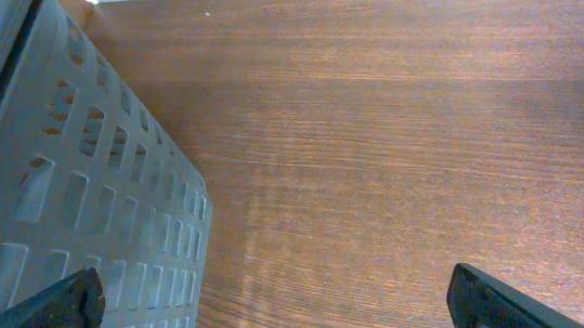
<question>From this vantage point, how far off is the grey basket at (39, 205) in centimetres?</question>
<answer>about 13.6 cm</answer>
<question>From this vantage point, how far off is the spot at pixel (222, 294) in centimetres?</question>
<answer>about 34.5 cm</answer>
<question>From this vantage point, how far off is the spot at pixel (22, 183) in centimetres?</question>
<answer>about 12.6 cm</answer>
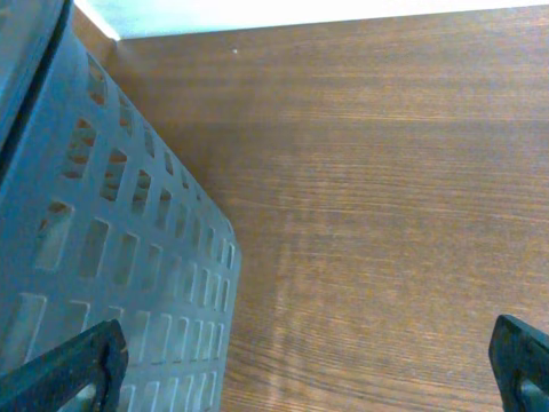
<question>From this vantage point, how far off is the grey perforated basket at (82, 230) in centimetres?</question>
<answer>about 16.0 cm</answer>
<question>From this vantage point, how far off is the spot at pixel (456, 175) in centimetres?</question>
<answer>about 34.1 cm</answer>
<question>From this vantage point, how far off is the spot at pixel (224, 385) in centimetres?</question>
<answer>about 34.6 cm</answer>
